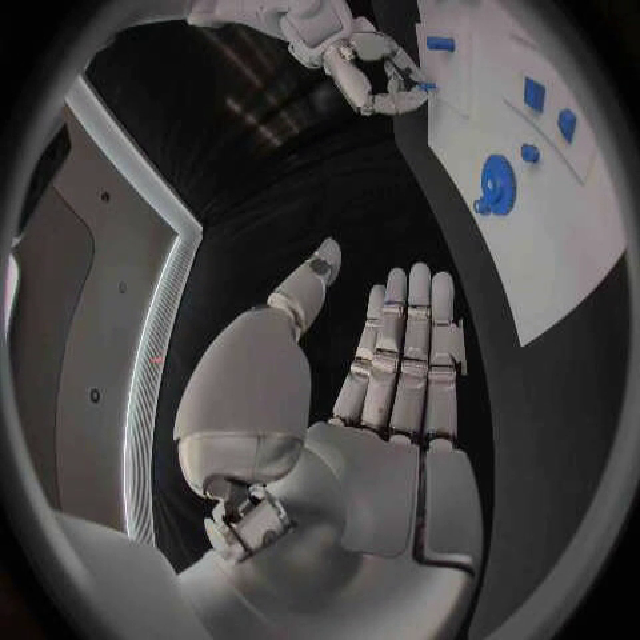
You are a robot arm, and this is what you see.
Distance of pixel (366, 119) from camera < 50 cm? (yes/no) no
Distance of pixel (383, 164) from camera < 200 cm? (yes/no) yes
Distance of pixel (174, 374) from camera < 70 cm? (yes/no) no
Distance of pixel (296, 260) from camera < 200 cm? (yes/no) yes
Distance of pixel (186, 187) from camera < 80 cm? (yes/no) no
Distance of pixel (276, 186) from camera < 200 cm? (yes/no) yes
